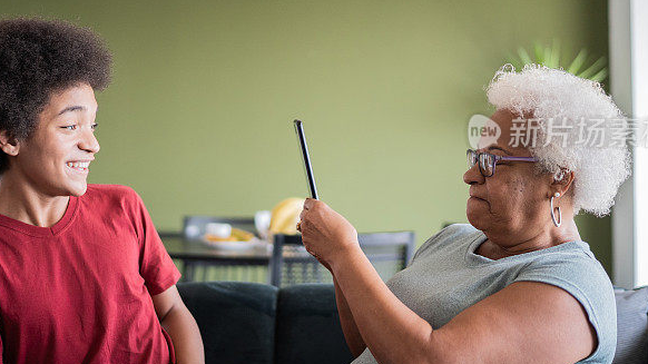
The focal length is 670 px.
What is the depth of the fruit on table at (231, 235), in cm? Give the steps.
Endpoints: (204, 235), (254, 235)
Physical size ≈ 23.9 cm
Size in the image = 254 - 204 = 50 px
Depth = focal length · physical size / size in the image = 670 · 23.9 / 50 = 320.3 cm
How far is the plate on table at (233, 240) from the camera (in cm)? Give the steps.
Endpoints: (202, 240), (259, 240)
Physical size ≈ 26.6 cm
Size in the image = 259 - 202 = 57 px
Depth = focal length · physical size / size in the image = 670 · 26.6 / 57 = 312.7 cm
